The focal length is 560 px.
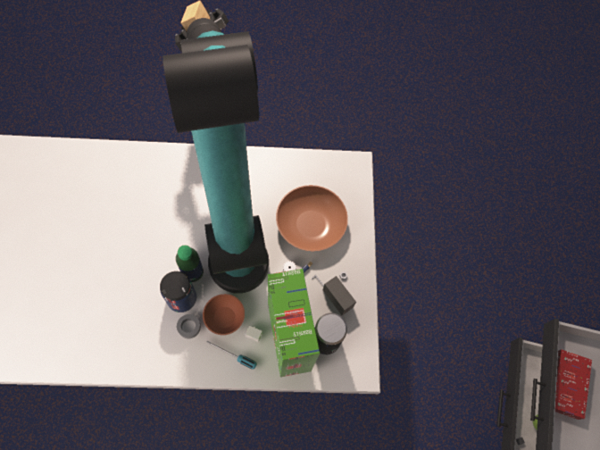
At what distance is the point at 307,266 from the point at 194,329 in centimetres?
29.4

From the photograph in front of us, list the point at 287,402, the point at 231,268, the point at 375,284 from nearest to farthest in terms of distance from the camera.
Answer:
1. the point at 231,268
2. the point at 375,284
3. the point at 287,402

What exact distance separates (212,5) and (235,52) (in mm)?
2048

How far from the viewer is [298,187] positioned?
53.24 inches

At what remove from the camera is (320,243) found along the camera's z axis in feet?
4.38

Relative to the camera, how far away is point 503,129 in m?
2.43

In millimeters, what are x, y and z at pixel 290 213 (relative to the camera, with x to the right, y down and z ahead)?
(-23, -27, 1362)

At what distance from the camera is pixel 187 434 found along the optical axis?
1.88 metres

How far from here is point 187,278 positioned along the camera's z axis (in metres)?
1.18

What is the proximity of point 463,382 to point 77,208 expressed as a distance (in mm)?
1428

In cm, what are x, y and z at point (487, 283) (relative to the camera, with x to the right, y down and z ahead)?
(71.9, 22.5, 214.6)

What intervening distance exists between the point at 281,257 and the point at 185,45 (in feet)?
1.87

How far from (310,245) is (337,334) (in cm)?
26.1

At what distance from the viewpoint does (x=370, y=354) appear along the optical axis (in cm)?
124.8

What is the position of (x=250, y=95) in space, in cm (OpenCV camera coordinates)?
(-6.6, -17.4, 74.9)

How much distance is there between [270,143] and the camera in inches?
92.08

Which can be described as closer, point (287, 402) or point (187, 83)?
point (187, 83)

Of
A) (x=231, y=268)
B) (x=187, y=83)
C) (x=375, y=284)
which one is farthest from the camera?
(x=375, y=284)

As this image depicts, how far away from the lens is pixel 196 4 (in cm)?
117.2

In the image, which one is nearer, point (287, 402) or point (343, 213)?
point (343, 213)

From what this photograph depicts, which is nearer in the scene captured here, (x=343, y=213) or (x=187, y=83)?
(x=187, y=83)

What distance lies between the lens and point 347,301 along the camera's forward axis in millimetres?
1241

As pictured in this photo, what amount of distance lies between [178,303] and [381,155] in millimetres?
1383
